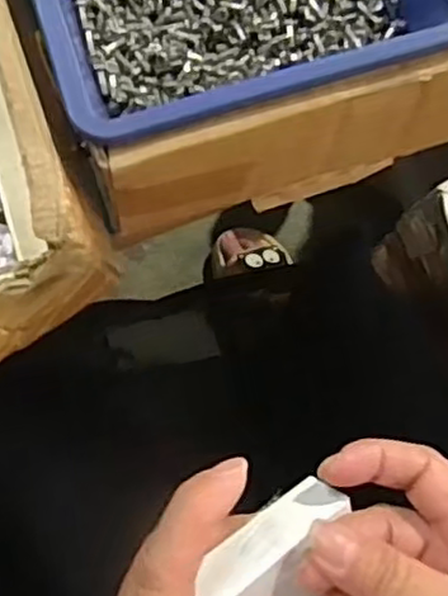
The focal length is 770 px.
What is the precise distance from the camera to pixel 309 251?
0.963 metres

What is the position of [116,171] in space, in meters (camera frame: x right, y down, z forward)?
(-0.030, -0.035, 0.209)

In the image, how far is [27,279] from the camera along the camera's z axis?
8.35 inches

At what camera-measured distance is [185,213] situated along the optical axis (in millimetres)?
260

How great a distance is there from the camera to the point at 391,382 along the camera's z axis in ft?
3.046

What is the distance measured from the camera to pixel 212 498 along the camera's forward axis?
0.247 meters

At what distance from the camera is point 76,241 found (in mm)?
211

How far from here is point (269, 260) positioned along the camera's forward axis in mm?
968

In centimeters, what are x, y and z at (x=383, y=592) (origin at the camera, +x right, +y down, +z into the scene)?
(5.0, 9.4, 25.8)

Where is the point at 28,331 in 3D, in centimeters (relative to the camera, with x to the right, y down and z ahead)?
(-6.0, 1.0, 22.9)

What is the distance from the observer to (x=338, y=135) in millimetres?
238

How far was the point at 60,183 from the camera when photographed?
207 mm
